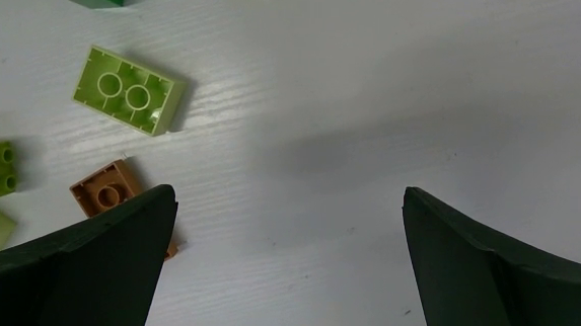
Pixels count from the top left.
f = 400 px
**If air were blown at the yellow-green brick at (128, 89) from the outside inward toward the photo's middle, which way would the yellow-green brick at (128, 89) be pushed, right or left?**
right

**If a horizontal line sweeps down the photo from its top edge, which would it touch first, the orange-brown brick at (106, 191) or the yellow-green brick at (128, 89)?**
the yellow-green brick

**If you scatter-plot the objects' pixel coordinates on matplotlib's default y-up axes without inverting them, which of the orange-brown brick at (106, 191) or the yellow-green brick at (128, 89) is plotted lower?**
the yellow-green brick

